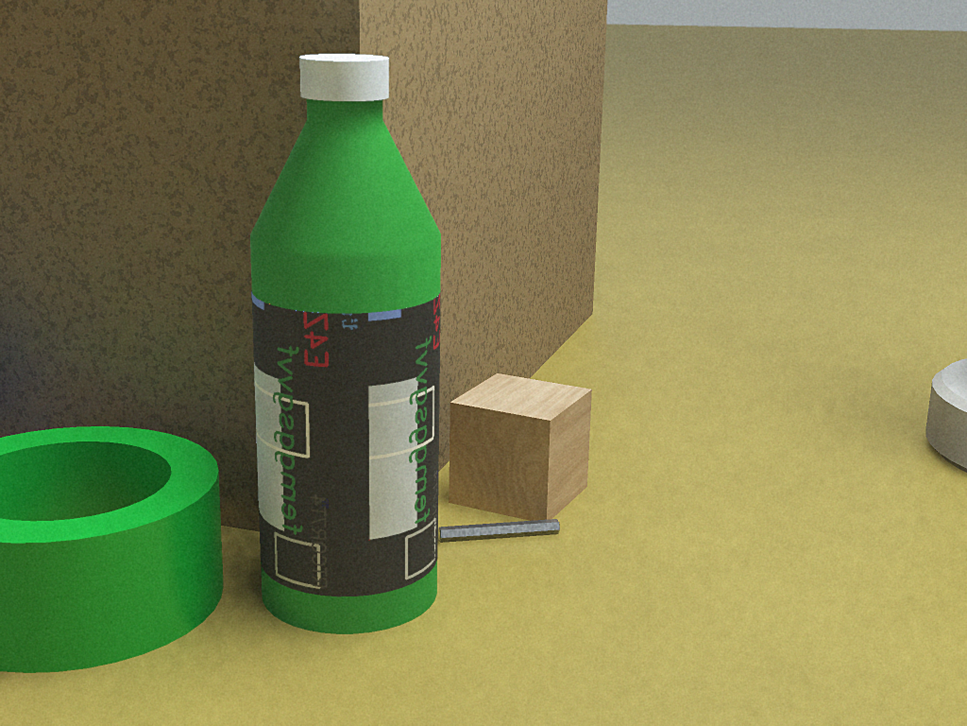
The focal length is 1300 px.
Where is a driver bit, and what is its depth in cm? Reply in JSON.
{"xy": [499, 530], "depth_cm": 54.5}
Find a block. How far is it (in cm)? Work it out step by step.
Pixel: (519, 446)
Edge pixels: (449, 443), (589, 450)
Size in the image = sqrt((589 - 449)^2 + (450 - 443)^2) = 140 px
Actual size: about 6.6 cm
Distance from the camera = focal length * actual size / size in the image = 1300 * 6.6 / 140 = 61.3 cm
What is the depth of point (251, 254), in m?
0.450
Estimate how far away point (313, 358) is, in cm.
43.8
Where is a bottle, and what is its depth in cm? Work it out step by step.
Pixel: (347, 366)
Edge pixels: (345, 55), (345, 633)
Size in the image = 633 - 55 = 578 px
Actual size: about 20.2 cm
Distance from the camera = focal length * actual size / size in the image = 1300 * 20.2 / 578 = 45.4 cm
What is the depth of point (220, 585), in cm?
49.0
